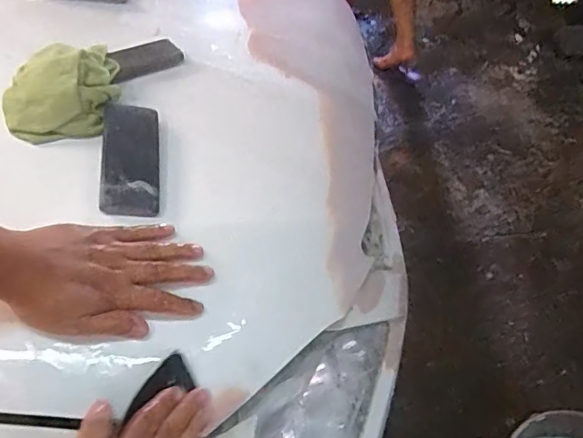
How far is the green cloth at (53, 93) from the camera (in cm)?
58.4
